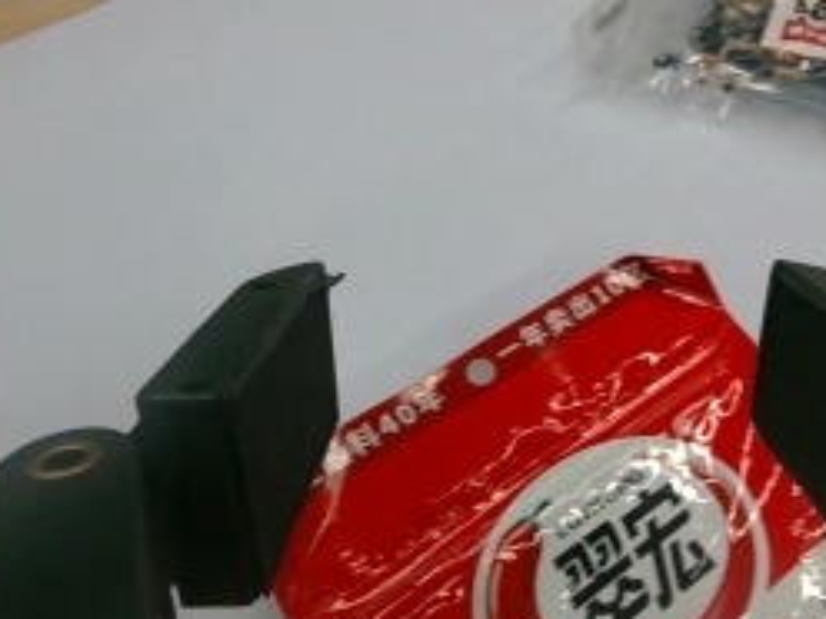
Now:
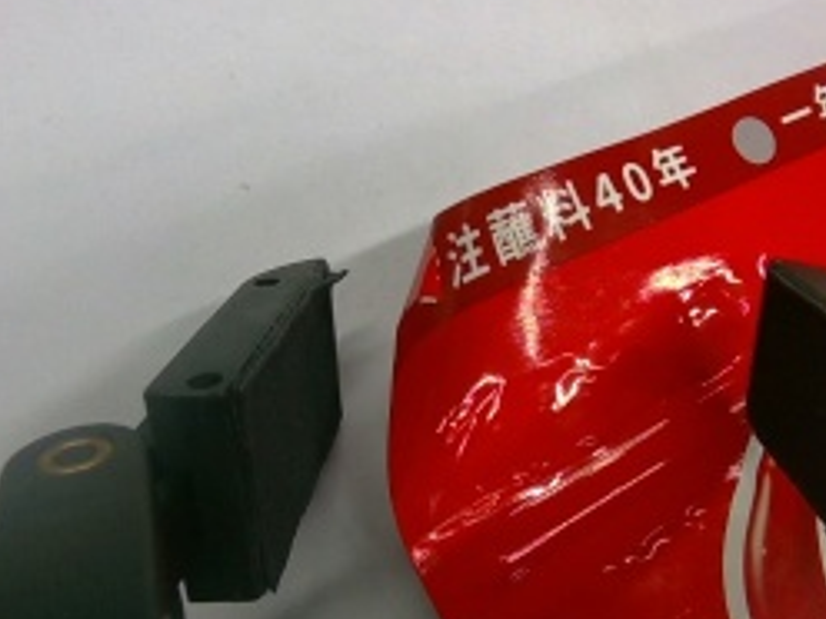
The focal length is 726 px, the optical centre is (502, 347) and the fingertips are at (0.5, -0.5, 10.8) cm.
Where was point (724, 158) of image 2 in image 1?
[461, 386]
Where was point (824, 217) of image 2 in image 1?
[529, 410]
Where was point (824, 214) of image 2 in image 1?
[529, 408]
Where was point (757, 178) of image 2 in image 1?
[483, 393]
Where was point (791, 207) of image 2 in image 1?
[510, 405]
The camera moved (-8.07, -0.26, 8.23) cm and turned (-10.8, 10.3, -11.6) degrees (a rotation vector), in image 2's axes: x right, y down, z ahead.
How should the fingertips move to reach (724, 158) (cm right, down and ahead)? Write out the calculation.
In image 1: (461, 386)
Lens distortion: small
Without the rotation = (461, 386) rotated by (10.8, -10.3, 11.6) degrees = (334, 225)
Disparity in x = 334 - 724 = -390 px
Pixels from centre = 334 - 502 = -168 px
Depth = (focal length · move right - pixels from centre · move ahead) / disparity = (726 · (-8.07) - (-168) · 8.23) / (-390) = (-5858.82 - (-1382.64)) / (-390) = -4476.18 / (-390) = 11.5 cm
Right of the camera = (x - centre x) · depth / focal length = (724 - 502) · 11.5 / 726 = 3.5 cm
Down from the camera = (y - centre y) · depth / focal length = (158 - 347) · 11.5 / 726 = -3.0 cm
From the fingertips = (right, down, depth) - fingertips = (3.5, -3.0, 11.5) - (0.5, -0.5, 10.8) = (3.0, -2.5, 0.7) cm
Would the fingertips close on that exact spot? no
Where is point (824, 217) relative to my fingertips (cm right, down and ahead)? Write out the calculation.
In image 1: (529, 410)
Lens distortion: small
Without the rotation = (529, 410) rotated by (10.8, -10.3, 11.6) degrees = (399, 264)
Disparity in x = 399 - 824 = -425 px
Pixels from centre = 399 - 502 = -103 px
Depth = (focal length · move right - pixels from centre · move ahead) / disparity = (726 · (-8.07) - (-103) · 8.23) / (-425) = (-5858.82 - (-847.69)) / (-425) = -5011.13 / (-425) = 11.8 cm
Right of the camera = (x - centre x) · depth / focal length = (824 - 502) · 11.8 / 726 = 5.2 cm
Down from the camera = (y - centre y) · depth / focal length = (217 - 347) · 11.8 / 726 = -2.1 cm
From the fingertips = (right, down, depth) - fingertips = (5.2, -2.1, 11.8) - (0.5, -0.5, 10.8) = (4.7, -1.6, 1.0) cm
Would the fingertips close on that exact spot? maybe
